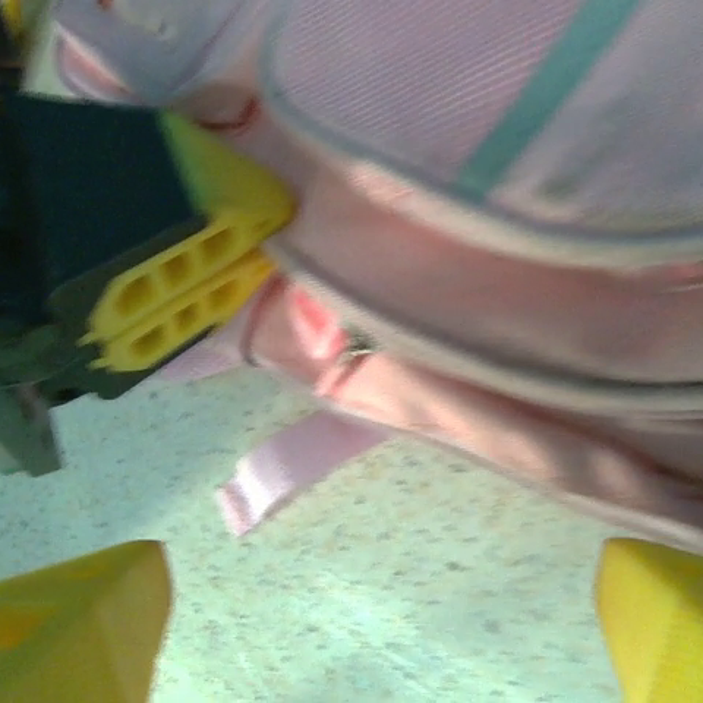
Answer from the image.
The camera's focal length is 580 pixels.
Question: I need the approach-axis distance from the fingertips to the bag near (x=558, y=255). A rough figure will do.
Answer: About 5 cm

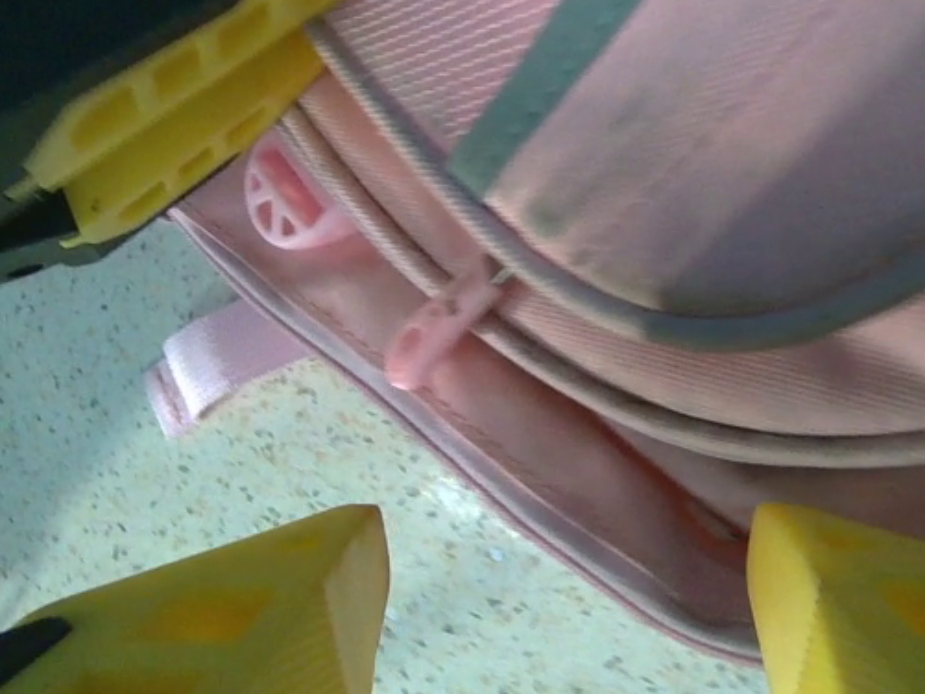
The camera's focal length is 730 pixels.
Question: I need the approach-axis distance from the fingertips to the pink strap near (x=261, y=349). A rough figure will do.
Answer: About 12 cm

